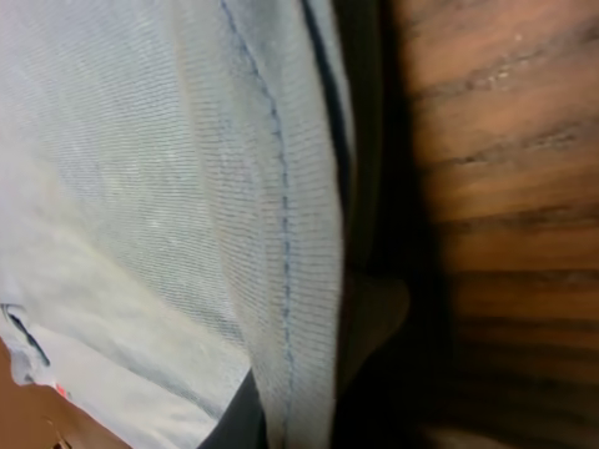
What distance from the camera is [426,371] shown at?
77 millimetres

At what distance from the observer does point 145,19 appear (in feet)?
0.259

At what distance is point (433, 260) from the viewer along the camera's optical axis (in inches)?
2.54

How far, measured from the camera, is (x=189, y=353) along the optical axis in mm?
138

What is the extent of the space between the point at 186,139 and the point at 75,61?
43 millimetres

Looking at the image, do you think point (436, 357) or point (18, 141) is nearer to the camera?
point (436, 357)

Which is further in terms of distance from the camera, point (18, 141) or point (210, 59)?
point (18, 141)

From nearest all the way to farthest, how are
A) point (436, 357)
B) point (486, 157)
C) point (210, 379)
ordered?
point (486, 157), point (436, 357), point (210, 379)

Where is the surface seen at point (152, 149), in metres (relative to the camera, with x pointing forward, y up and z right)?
(0.097, 0.018, -0.035)

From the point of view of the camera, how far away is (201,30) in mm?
63

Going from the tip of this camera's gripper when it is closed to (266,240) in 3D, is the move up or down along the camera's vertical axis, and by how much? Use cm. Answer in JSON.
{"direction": "up", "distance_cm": 3.2}

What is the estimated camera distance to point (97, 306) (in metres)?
0.180

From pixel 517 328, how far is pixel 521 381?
10 mm

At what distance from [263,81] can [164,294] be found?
0.091 meters

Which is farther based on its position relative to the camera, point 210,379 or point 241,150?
point 210,379

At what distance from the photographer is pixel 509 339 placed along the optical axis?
0.205ft

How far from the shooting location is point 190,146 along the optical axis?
8.7 cm

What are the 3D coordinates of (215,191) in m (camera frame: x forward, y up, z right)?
(0.075, 0.006, -0.016)

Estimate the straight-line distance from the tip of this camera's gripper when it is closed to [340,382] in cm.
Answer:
3.4

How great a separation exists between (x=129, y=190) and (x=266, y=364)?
2.75 inches

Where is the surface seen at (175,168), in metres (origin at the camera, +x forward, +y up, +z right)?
(0.094, 0.013, -0.029)

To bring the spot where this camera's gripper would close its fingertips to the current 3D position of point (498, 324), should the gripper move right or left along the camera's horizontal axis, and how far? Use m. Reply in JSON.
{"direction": "right", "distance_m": 0.032}

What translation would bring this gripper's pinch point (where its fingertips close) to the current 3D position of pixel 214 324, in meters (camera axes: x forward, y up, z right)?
(0.021, 0.006, -0.023)

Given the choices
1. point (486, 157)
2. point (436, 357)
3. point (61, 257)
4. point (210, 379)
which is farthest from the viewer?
point (61, 257)

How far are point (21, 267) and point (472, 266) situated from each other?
0.935 ft

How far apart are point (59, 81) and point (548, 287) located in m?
0.125

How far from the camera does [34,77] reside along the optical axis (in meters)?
0.119
